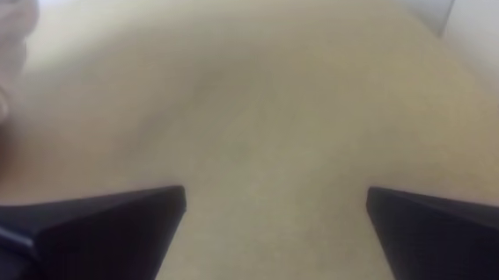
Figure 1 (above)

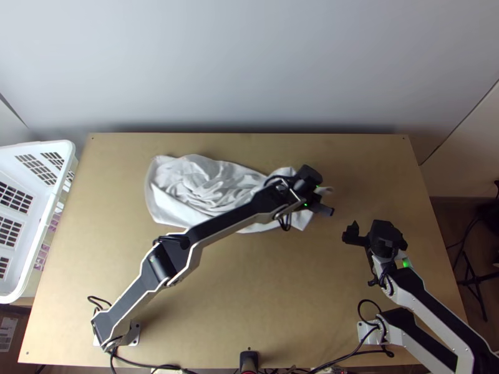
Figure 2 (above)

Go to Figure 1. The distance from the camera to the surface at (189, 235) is 0.16m.
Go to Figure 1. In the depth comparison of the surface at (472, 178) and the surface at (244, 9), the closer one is the surface at (472, 178).
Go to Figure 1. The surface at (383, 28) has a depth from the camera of 0.31m.
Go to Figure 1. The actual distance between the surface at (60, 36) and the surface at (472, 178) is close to 0.43m.
